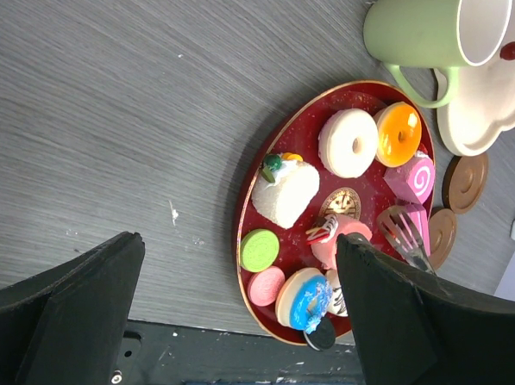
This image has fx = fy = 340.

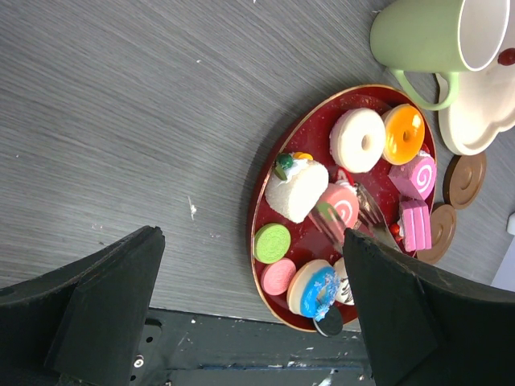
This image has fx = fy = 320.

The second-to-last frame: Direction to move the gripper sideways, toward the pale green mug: right.
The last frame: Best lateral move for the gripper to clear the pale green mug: left.
